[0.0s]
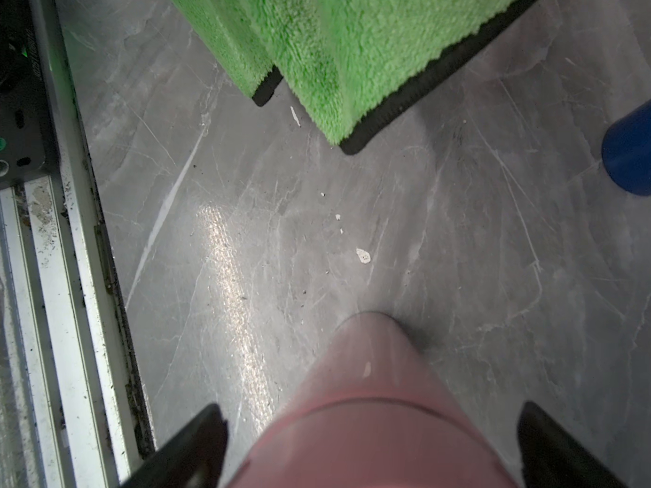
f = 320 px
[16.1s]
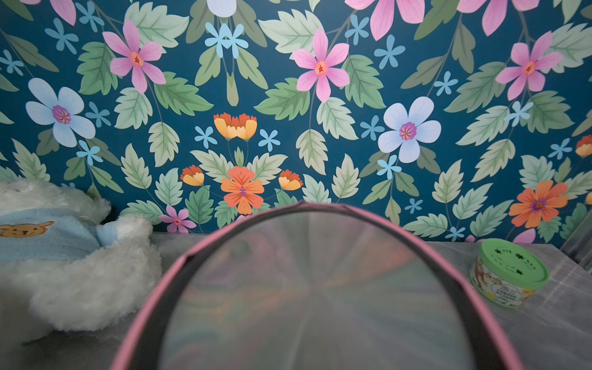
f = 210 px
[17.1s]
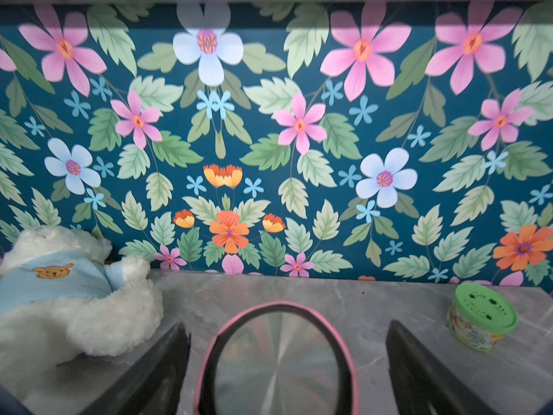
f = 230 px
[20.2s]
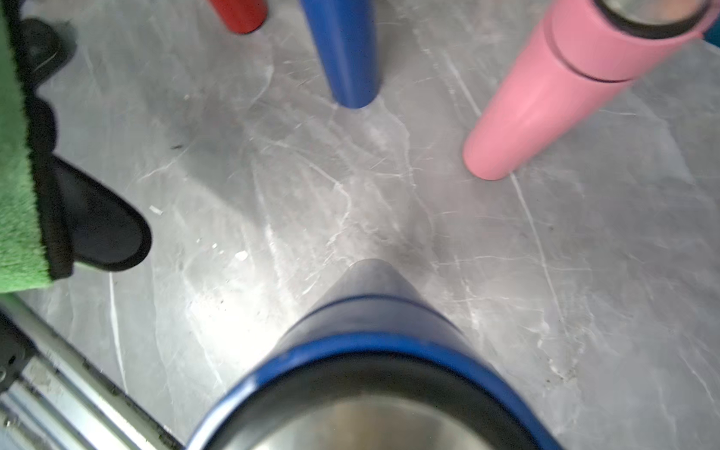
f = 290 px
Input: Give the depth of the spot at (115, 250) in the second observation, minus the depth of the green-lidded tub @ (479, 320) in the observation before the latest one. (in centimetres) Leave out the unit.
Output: -10.1
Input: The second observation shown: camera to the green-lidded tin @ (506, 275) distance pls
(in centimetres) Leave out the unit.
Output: 25.4
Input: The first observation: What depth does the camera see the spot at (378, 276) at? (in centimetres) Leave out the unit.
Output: 24.9
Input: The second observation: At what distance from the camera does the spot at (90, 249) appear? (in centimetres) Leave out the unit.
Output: 24.5
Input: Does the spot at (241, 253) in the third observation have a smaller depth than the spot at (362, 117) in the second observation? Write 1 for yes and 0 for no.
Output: 0
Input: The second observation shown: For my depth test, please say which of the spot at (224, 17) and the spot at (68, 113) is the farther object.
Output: spot at (68, 113)
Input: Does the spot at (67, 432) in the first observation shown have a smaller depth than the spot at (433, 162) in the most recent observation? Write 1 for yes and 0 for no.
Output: 1
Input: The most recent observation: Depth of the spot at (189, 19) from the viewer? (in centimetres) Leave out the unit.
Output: 40.0
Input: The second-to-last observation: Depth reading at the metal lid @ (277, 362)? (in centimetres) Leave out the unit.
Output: 9.2
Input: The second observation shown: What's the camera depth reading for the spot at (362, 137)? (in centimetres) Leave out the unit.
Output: 29.7
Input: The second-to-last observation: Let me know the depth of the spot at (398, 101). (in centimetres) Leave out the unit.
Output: 28.8
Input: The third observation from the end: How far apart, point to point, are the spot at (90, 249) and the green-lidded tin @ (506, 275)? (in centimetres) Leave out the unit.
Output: 50.2
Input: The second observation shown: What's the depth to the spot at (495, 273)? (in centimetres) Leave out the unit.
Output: 26.2
